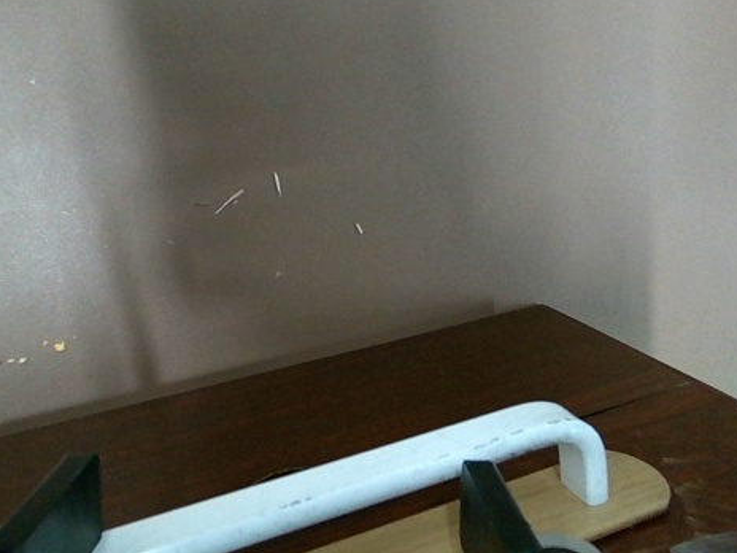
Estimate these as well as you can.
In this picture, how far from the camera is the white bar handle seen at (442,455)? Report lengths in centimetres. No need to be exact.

17 centimetres

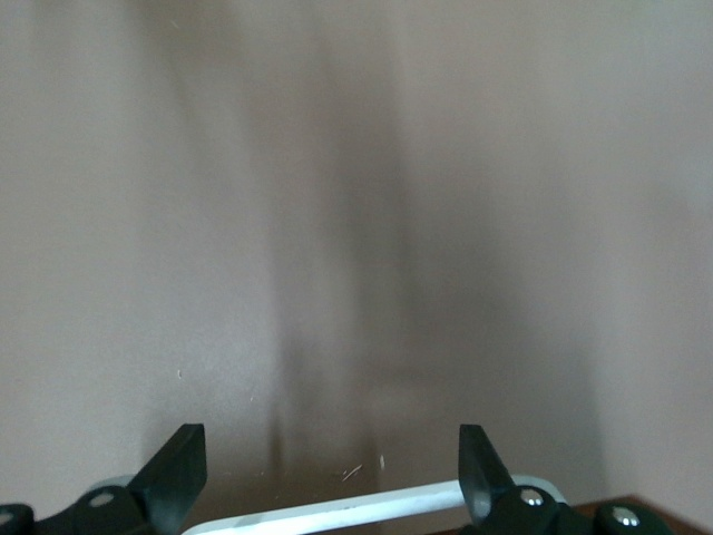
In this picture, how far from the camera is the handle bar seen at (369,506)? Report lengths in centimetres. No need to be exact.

20 centimetres

